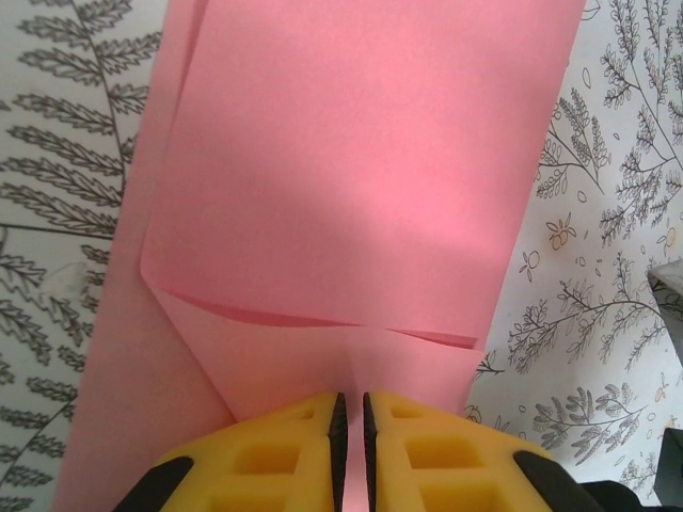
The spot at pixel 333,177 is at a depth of 3.2 inches.
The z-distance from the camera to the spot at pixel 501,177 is 4.4 inches.
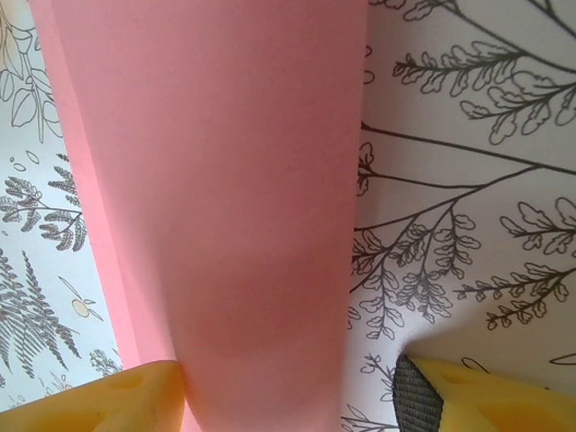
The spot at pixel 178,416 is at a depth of 3.5 inches.
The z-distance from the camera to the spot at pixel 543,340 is 2.9 inches.
